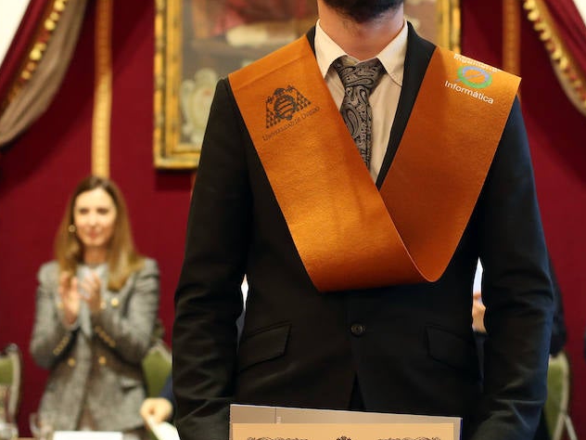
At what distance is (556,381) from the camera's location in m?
5.06

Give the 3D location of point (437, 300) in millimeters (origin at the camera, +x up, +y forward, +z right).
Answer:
(-113, 1911, 204)

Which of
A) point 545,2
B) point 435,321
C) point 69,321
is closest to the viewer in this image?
point 435,321

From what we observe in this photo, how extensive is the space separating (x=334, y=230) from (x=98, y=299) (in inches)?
108

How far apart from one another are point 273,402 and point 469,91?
54cm

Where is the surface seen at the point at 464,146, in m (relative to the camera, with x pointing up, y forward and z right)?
(0.11, 1.94, 0.25)

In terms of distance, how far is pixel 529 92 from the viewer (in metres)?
5.87

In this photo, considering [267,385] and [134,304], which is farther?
[134,304]

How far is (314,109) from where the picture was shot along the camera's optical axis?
77.6 inches

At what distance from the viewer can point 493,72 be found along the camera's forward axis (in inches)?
80.4

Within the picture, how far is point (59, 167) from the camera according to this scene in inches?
239

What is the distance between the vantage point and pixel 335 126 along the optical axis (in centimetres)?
195

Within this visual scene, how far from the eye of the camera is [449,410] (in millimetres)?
1889

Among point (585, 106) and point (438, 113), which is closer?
point (438, 113)

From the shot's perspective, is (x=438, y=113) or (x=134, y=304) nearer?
(x=438, y=113)

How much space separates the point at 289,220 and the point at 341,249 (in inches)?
3.9

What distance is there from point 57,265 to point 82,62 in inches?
61.9

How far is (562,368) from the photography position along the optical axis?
5088 mm

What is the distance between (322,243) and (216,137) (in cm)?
26

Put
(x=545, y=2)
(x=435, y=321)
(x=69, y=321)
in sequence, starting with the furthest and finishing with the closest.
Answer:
(x=545, y=2), (x=69, y=321), (x=435, y=321)

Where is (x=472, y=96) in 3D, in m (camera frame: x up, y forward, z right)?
(0.18, 1.99, 0.27)

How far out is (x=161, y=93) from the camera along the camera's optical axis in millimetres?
5977

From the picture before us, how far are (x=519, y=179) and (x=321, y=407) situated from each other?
1.45 ft
